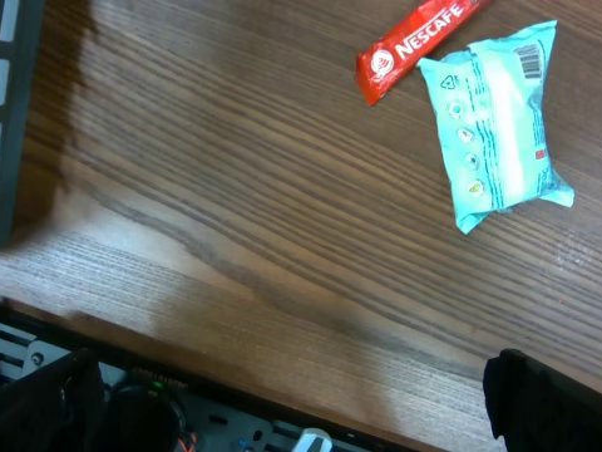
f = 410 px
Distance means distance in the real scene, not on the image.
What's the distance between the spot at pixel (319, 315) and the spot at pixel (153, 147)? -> about 182 millimeters
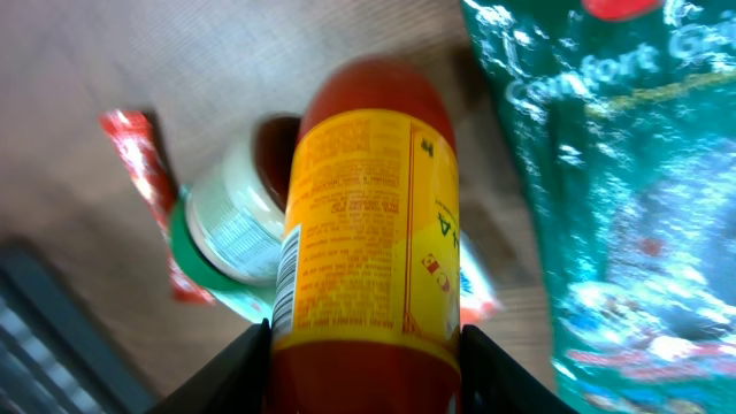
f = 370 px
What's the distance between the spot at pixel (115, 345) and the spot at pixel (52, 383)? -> about 61 millimeters
